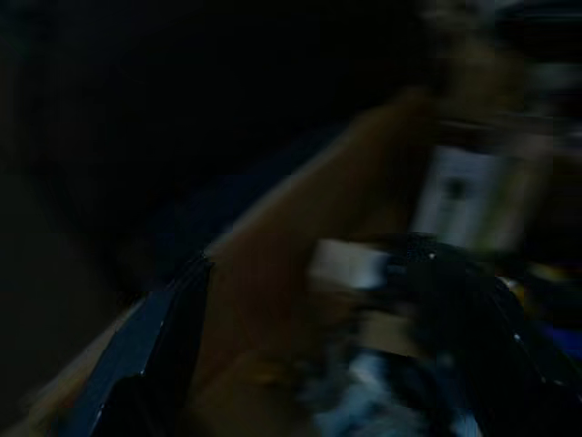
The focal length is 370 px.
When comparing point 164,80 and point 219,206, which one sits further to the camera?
point 219,206

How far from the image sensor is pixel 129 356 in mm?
69

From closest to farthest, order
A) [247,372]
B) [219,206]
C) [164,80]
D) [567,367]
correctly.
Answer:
[567,367]
[164,80]
[219,206]
[247,372]

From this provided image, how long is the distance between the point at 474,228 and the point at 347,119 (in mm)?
162

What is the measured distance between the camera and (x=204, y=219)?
1.046ft

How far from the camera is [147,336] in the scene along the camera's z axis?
72 millimetres

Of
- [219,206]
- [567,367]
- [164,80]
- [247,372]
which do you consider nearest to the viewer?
[567,367]

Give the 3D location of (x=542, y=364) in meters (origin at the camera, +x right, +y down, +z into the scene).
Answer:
(0.045, 0.026, 0.066)

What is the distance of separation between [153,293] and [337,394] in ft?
1.013

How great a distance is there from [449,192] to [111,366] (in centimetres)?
35.9

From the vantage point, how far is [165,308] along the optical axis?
79 mm

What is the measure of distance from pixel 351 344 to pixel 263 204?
0.162 m

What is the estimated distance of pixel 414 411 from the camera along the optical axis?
0.286m

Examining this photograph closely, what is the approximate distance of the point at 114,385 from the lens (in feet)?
0.214

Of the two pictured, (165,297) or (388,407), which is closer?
(165,297)

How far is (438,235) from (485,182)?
6.8cm

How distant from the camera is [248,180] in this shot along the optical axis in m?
0.338

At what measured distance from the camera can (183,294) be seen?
0.084m

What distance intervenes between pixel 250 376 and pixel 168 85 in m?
0.281

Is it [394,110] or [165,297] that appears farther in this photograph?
[394,110]

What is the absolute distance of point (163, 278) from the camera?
3.47 inches

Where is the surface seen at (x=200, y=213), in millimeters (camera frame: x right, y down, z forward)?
(-80, -3, 322)

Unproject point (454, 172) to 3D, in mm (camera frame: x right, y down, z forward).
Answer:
(158, -44, 364)
